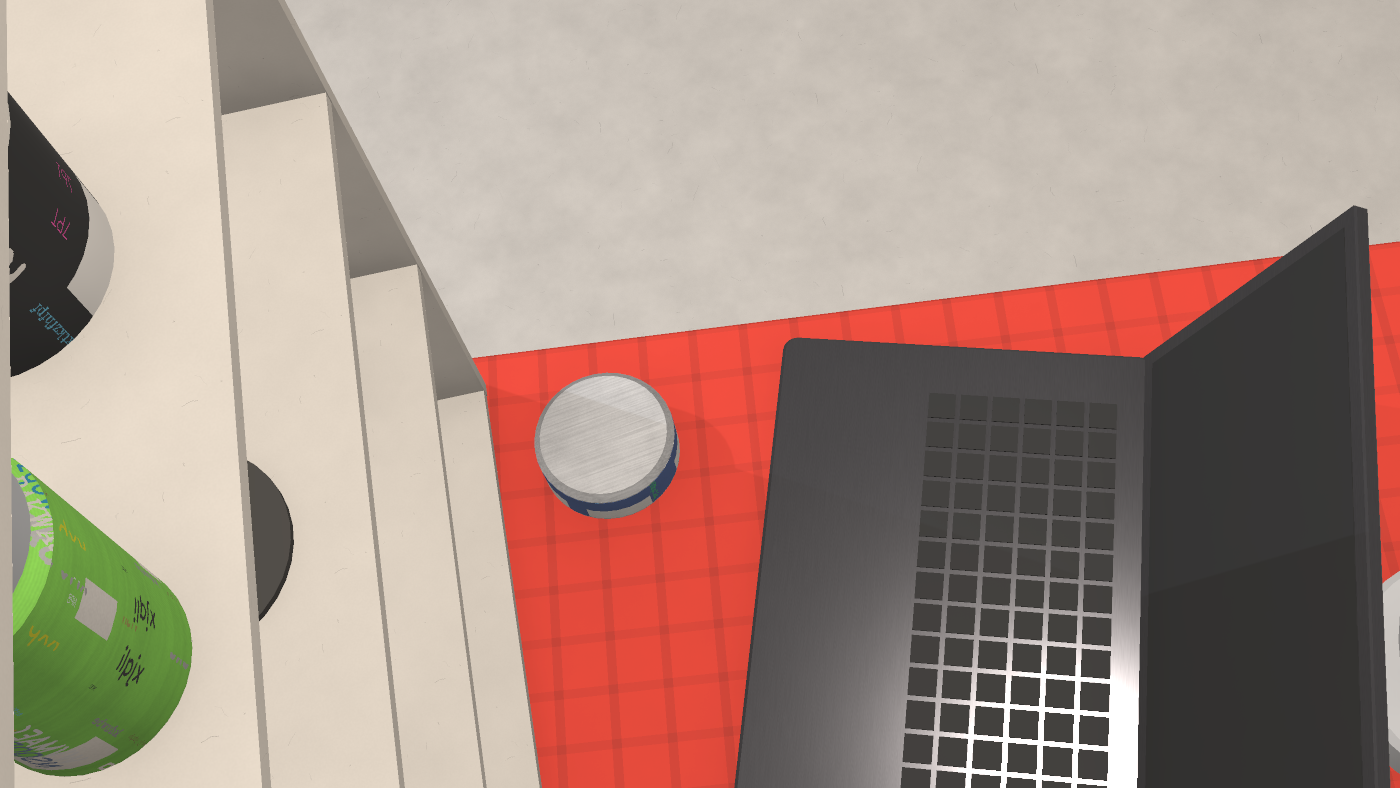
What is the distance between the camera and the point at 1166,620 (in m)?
0.97

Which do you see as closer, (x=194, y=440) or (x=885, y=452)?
(x=194, y=440)

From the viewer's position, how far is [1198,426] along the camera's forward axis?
980mm

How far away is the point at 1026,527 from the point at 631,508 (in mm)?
233

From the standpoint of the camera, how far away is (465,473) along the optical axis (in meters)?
1.08

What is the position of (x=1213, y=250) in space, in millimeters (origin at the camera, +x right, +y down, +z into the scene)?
(555, -155, 1908)

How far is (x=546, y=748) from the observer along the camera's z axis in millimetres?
1014

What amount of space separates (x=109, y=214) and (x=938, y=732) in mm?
565

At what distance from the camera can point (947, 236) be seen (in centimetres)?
195.1

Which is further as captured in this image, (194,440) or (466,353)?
(466,353)

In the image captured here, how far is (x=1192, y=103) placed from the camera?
198.7cm

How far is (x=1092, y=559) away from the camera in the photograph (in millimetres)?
1011

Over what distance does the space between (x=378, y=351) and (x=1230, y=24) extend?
1397 millimetres

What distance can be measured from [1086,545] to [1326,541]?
0.630 ft

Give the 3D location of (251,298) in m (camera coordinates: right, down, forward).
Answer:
(-0.196, -0.042, 0.769)

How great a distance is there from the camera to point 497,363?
1.12m

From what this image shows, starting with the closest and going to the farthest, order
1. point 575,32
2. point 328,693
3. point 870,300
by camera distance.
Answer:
1. point 328,693
2. point 870,300
3. point 575,32

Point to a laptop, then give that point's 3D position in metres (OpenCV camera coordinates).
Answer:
(1082, 556), at (0.220, 0.093, 1.014)
